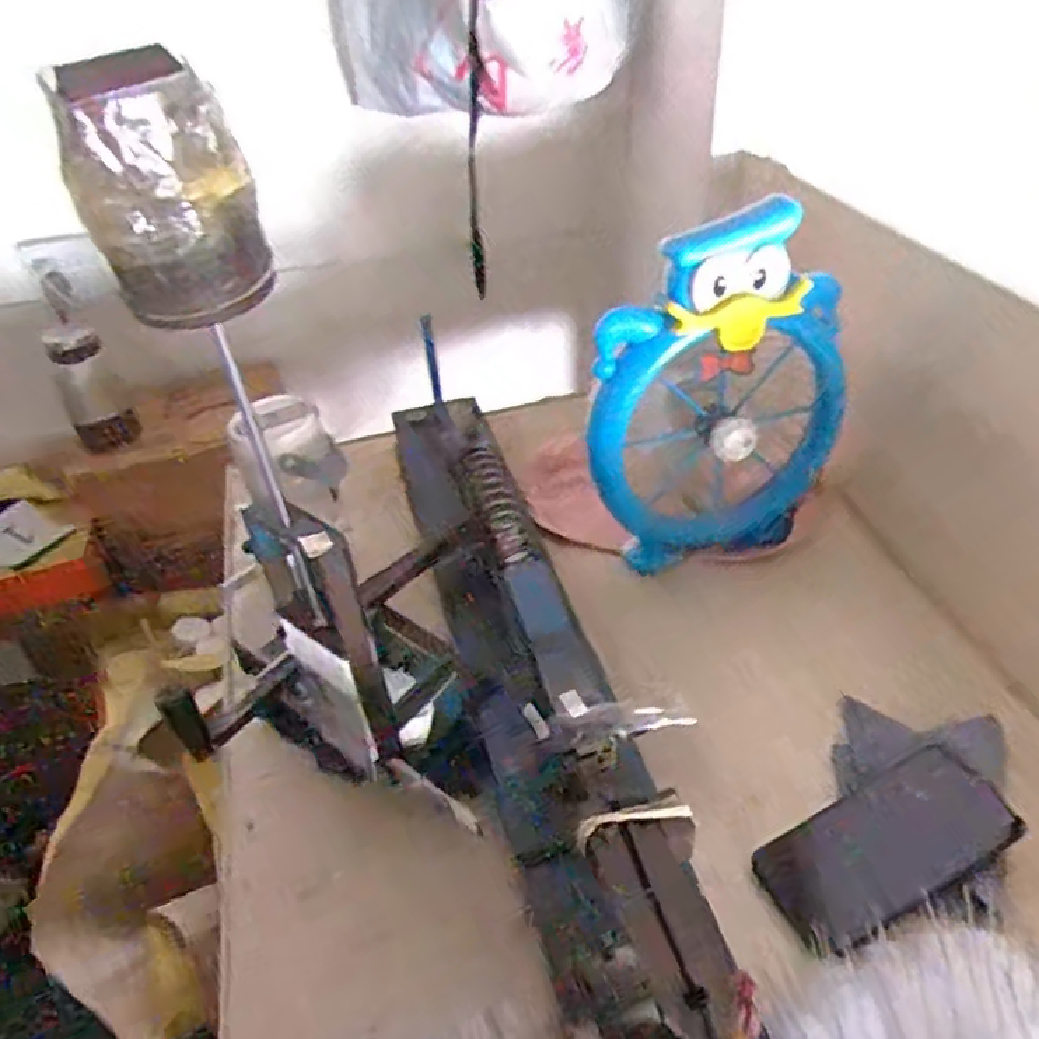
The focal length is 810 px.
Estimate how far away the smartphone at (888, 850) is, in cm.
52.7
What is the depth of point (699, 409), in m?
0.649
